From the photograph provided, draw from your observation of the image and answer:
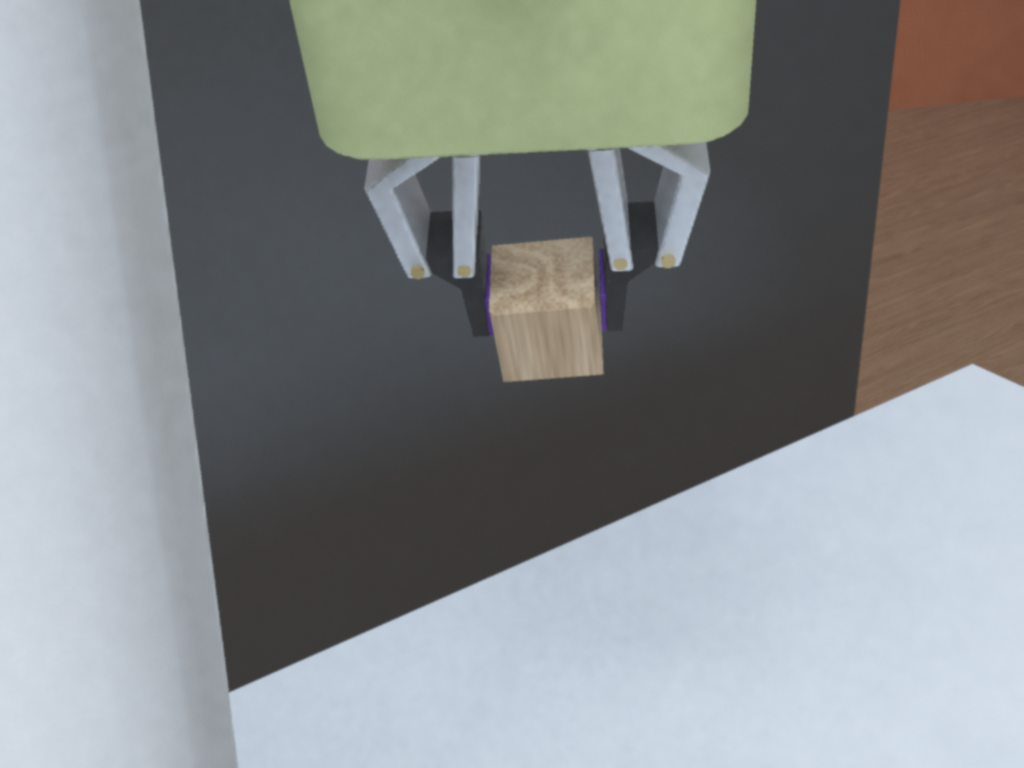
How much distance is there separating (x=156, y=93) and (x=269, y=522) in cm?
26.2

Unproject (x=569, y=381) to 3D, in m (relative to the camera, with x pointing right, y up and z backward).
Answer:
(0.038, 0.002, -0.841)

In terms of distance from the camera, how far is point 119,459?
0.139 metres

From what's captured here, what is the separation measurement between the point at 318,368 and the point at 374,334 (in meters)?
0.039

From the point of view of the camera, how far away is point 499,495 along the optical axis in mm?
846

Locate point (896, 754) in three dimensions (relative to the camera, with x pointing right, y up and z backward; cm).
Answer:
(17.7, -17.1, -58.5)

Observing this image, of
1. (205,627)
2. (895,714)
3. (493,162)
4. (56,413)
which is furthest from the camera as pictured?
(493,162)

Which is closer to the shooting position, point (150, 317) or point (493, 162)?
point (150, 317)

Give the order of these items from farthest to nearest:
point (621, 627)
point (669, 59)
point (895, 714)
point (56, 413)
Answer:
1. point (621, 627)
2. point (895, 714)
3. point (669, 59)
4. point (56, 413)

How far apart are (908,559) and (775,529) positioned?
0.248 feet

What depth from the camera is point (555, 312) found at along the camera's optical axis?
413 mm

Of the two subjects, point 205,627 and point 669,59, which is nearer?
point 205,627

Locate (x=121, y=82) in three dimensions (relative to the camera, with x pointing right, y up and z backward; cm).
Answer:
(-4.0, 3.1, -13.0)

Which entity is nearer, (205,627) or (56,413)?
(56,413)

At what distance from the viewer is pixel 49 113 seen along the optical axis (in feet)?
0.401

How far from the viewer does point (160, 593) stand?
5.85 inches

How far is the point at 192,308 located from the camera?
2.181 ft

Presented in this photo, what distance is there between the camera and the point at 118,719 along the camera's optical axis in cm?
14.9

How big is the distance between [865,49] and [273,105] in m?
0.442

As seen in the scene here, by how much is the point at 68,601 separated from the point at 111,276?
0.120 ft

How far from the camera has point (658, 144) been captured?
357 millimetres

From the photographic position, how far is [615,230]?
0.391 meters
